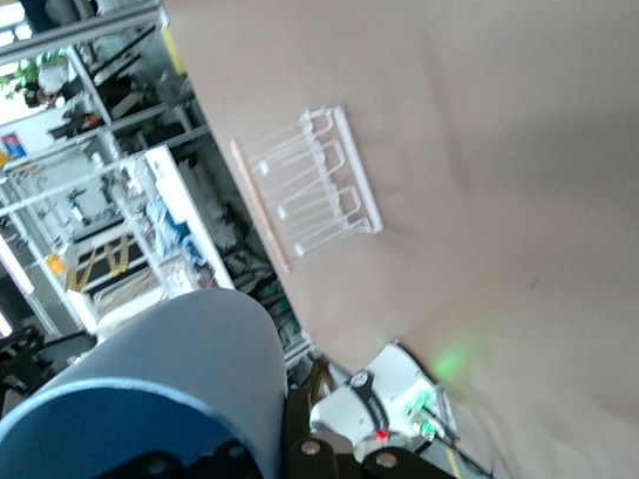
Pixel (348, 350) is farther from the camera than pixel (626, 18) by 37 in.
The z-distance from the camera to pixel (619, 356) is 20 in.
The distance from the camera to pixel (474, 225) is 24 in.
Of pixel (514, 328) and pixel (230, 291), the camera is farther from pixel (514, 328).
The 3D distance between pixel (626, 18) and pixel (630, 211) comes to 7 in.
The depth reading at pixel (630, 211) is 16 in.
